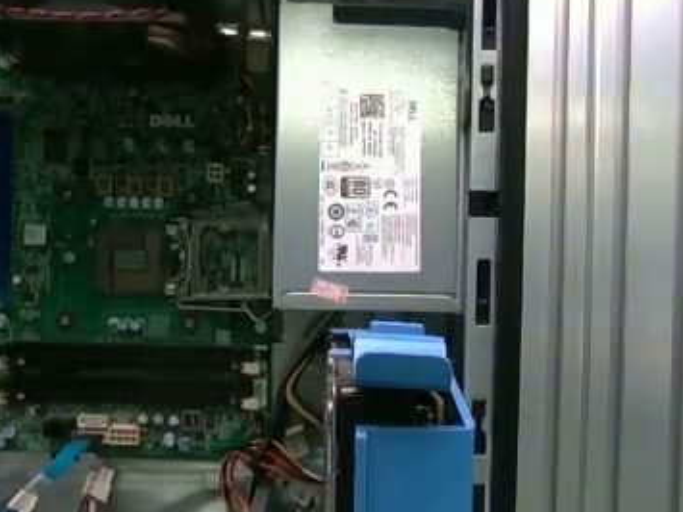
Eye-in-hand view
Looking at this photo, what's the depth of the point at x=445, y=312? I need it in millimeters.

Roughly 320 millimeters from the viewpoint.

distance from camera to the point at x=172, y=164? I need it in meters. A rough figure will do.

The depth is 0.46 meters.

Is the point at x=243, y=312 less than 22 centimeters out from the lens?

no

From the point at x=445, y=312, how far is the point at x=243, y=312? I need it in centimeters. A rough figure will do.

~17 centimeters

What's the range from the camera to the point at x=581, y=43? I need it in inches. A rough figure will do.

I'd estimate 19 inches.

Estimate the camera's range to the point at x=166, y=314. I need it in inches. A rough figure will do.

About 18 inches from the camera.

